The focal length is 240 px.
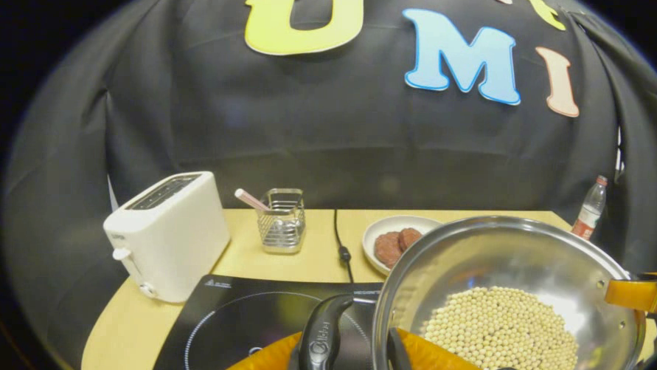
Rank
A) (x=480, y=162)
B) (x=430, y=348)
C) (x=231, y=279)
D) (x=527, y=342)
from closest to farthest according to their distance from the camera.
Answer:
(x=430, y=348)
(x=527, y=342)
(x=231, y=279)
(x=480, y=162)

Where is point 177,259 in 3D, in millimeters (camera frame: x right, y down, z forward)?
(-242, 120, 299)

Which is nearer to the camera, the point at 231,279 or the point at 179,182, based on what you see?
the point at 231,279

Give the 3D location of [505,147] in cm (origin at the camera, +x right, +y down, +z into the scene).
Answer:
(54.6, -15.9, 58.5)

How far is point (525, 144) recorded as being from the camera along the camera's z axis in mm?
572

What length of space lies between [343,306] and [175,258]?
29.7cm

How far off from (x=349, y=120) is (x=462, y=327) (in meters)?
0.552

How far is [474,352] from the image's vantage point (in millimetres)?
129

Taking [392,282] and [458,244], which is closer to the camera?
[392,282]

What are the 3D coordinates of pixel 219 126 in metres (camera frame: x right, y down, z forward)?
(-0.301, -0.189, 0.586)

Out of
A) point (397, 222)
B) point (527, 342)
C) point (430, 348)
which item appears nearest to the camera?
point (430, 348)

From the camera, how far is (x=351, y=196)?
0.666 m

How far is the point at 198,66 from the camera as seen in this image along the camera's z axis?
20.30 inches

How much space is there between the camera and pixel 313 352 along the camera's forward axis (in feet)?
0.311

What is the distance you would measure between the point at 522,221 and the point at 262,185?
611 millimetres

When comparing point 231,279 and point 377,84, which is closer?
point 231,279

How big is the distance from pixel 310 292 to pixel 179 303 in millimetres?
249

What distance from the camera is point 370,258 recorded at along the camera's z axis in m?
0.393

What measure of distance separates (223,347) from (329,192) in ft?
1.714

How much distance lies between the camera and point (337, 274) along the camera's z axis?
39.3 centimetres

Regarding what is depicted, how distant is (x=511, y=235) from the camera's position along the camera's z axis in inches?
8.24

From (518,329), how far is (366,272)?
0.285 m

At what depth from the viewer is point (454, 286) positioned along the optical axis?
206 millimetres
